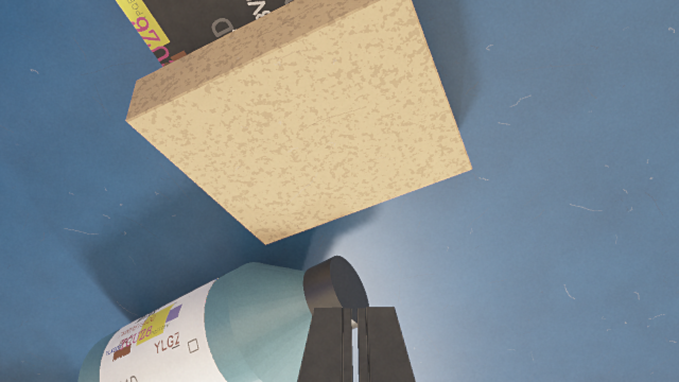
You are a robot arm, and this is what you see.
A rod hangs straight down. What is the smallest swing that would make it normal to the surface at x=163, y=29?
0°
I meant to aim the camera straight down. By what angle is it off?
35°
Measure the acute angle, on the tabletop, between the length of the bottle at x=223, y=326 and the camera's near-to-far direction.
55°
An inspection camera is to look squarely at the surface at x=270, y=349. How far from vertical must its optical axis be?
38°
